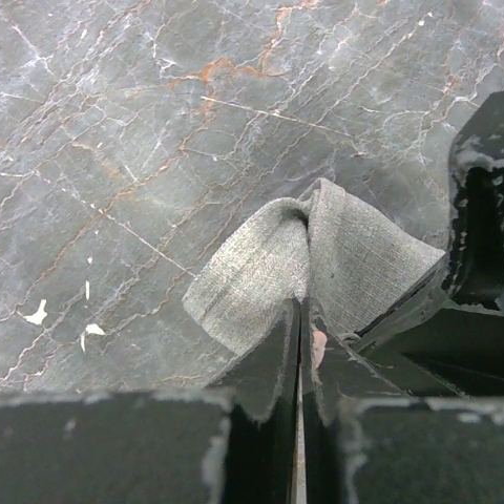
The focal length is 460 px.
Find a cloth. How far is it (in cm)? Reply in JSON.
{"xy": [320, 247], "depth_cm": 16.7}
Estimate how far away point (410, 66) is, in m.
0.225
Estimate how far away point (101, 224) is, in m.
0.202
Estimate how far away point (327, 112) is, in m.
0.217
